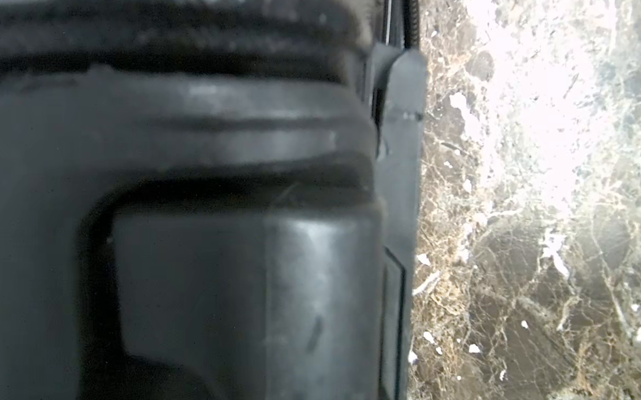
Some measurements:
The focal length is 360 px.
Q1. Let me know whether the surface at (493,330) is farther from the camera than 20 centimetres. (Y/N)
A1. Y

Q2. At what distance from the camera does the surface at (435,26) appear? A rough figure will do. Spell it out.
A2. twenty-three centimetres

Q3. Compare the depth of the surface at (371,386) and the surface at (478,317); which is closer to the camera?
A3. the surface at (371,386)

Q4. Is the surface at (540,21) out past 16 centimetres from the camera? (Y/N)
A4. Y

